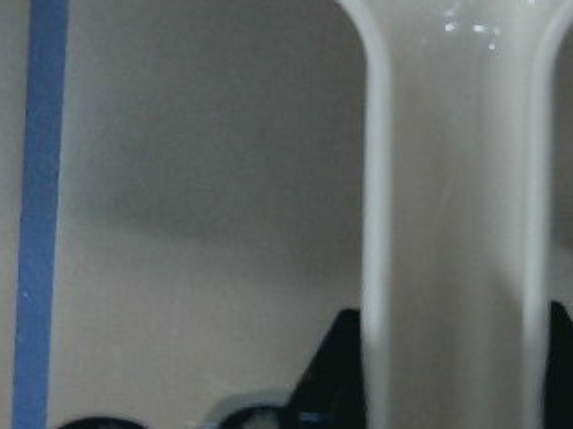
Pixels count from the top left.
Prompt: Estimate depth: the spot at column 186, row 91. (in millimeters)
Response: Roughly 214 millimeters from the viewpoint.

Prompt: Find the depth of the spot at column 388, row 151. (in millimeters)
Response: Estimated at 143 millimeters.

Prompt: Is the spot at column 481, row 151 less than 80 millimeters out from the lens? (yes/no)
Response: No.

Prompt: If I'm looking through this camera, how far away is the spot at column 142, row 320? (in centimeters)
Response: Roughly 22.1 centimeters.

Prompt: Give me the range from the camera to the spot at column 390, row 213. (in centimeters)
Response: The camera is 14.3 centimeters from the spot at column 390, row 213.

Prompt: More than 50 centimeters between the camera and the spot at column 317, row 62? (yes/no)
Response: No.

